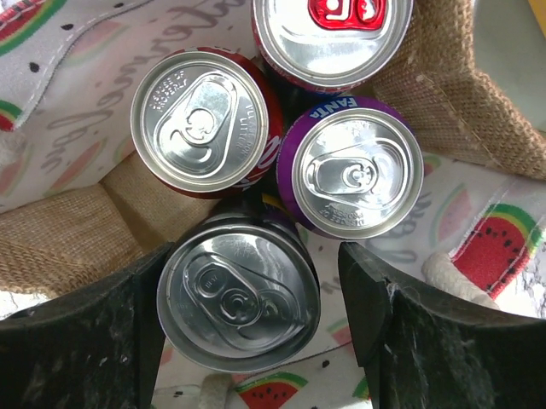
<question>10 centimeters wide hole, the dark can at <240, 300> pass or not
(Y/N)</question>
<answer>Y</answer>
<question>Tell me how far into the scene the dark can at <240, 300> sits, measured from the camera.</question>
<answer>11.1 centimeters</answer>
